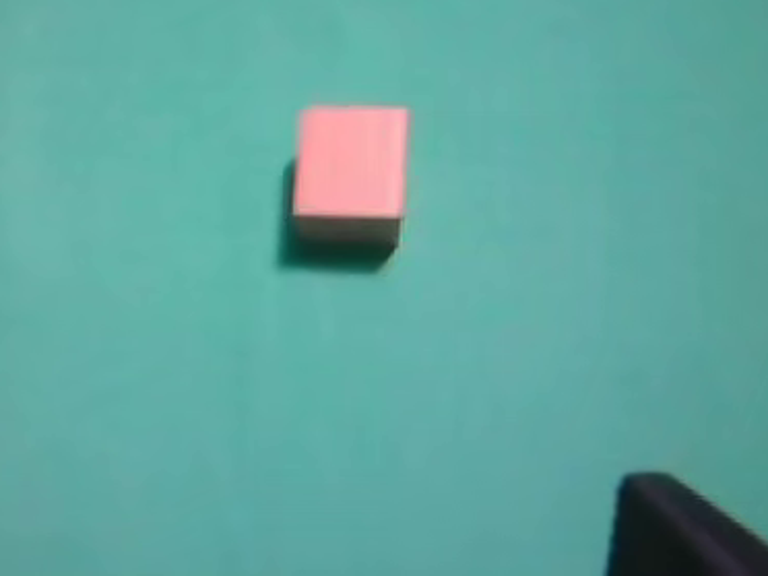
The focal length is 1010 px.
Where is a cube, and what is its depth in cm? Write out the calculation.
Position in the image: (349, 193)
Edges: (297, 170), (404, 177)
Size in the image = √((404 - 297)² + (177 - 170)²) = 107 px
Real size ≈ 3.0 cm
Depth = focal length · real size / size in the image = 1010 · 3.0 / 107 = 28.3 cm
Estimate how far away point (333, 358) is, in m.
0.296
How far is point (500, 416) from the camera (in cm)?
28.8
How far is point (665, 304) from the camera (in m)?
0.292
